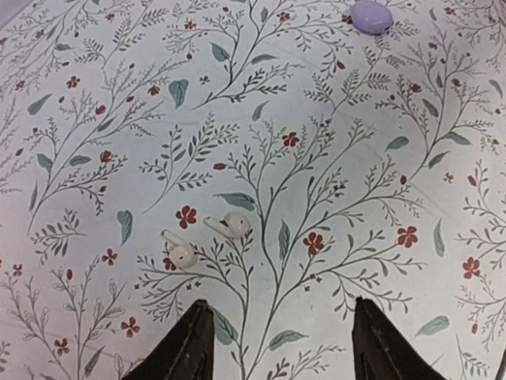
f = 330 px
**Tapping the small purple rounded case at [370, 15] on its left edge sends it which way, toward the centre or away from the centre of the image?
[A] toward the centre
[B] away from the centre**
[B]

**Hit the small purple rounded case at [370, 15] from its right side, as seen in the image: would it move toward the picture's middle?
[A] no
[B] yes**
[B]

